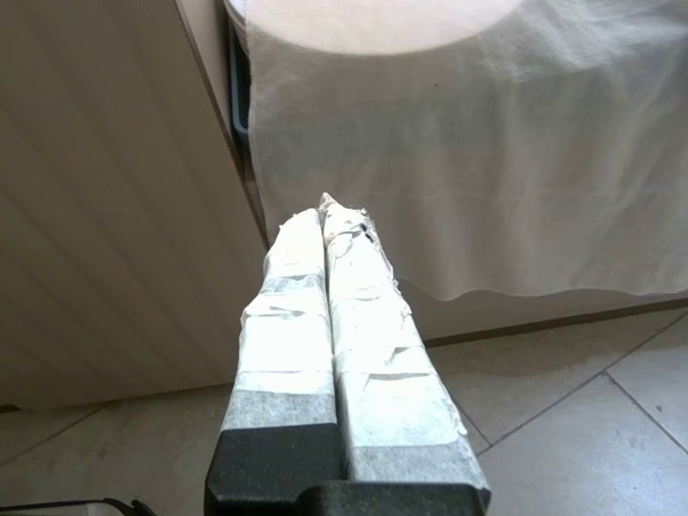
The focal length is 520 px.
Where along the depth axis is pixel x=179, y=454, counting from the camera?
0.690 metres or so.
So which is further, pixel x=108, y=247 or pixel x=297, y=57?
That's pixel x=108, y=247.
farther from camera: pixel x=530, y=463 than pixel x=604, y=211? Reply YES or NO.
YES
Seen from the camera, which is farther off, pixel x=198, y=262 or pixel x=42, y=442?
The more distant is pixel x=42, y=442.
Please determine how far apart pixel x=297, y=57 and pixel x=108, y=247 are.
roughly 0.220 metres
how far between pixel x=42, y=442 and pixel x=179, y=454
My estimate is 0.219 metres.
